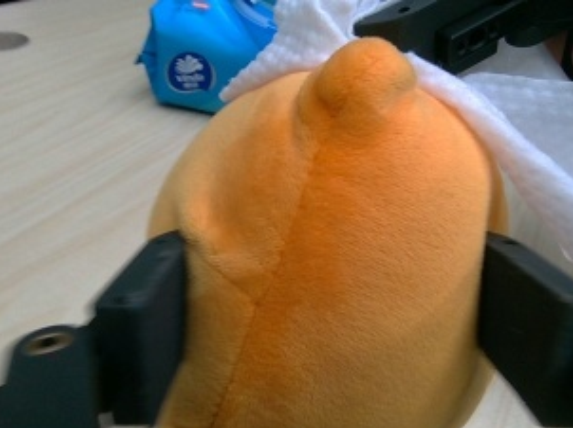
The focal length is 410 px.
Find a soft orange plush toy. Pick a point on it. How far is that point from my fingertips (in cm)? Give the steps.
Where the fingertips would meet: pixel (327, 254), depth ≈ 11.4 cm
Soft orange plush toy: pixel (332, 203), depth ≈ 7.5 cm
Forward = object depth - fingertip depth = 7.5 - 11.4 = -3.9 cm
Right of the fingertips ≈ -0.2 cm
Down from the fingertips ≈ -1.2 cm
Total distance = sqrt(forward^2 + right^2 + down^2) = sqrt((-3.9)^2 + (-0.2)^2 + (-1.2)^2) = 4.1 cm
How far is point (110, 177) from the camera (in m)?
0.245
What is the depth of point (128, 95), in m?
0.319
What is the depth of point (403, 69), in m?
0.076
